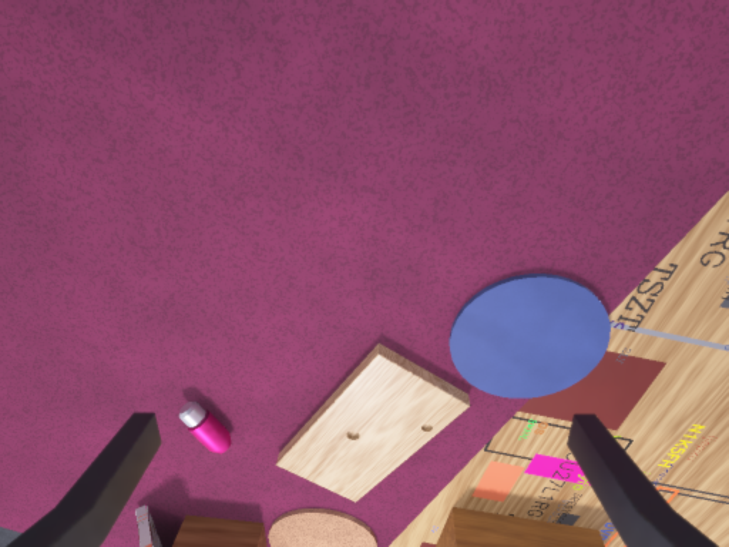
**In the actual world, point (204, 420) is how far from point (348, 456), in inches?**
4.1 inches

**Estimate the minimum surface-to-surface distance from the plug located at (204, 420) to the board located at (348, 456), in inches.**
1.5 inches

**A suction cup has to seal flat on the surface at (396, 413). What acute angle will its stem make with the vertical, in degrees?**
0°

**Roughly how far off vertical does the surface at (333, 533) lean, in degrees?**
90°

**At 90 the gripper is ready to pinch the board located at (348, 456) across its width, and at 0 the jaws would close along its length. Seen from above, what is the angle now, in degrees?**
57°

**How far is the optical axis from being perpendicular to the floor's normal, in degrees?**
59°

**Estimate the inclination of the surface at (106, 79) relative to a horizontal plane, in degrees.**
0°

